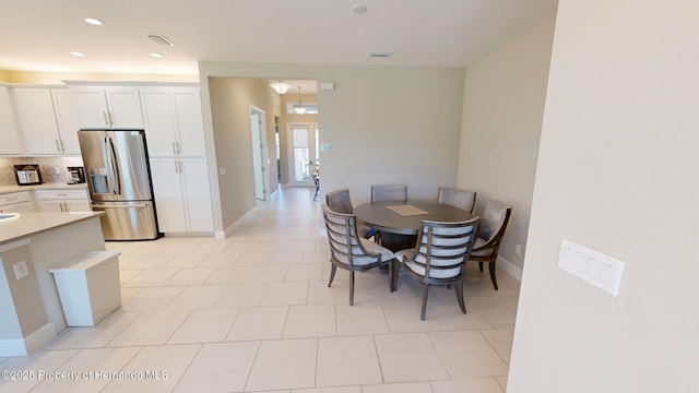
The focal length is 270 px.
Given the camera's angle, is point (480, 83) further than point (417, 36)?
Yes

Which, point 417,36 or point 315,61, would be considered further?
point 315,61

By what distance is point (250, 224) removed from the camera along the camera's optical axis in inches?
201

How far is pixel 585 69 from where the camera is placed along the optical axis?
2.70ft

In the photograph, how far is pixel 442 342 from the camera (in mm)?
2018

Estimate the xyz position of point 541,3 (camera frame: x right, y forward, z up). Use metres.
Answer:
(1.61, 2.24, 1.62)

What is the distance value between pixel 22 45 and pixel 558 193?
17.8 ft

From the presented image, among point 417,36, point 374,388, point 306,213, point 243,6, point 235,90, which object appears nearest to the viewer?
point 374,388

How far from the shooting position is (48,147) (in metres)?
4.01

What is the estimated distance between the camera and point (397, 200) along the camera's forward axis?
12.3 ft

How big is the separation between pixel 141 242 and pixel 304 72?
11.8 feet

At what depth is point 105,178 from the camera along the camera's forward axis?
3963 mm

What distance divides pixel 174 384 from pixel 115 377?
0.42m

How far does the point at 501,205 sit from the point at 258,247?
3.20m

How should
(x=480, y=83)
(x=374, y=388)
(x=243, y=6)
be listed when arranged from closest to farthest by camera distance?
(x=374, y=388), (x=243, y=6), (x=480, y=83)

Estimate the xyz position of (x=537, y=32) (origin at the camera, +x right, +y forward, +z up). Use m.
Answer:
(1.85, 2.62, 1.61)

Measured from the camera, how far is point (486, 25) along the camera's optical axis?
2641mm

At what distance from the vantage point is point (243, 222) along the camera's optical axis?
5.16 metres

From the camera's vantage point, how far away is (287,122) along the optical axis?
29.0ft

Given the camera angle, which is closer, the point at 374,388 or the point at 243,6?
the point at 374,388

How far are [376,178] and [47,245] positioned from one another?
3.60m

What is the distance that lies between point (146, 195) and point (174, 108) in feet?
4.59

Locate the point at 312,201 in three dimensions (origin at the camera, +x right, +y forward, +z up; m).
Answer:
(-0.97, 7.08, -0.13)
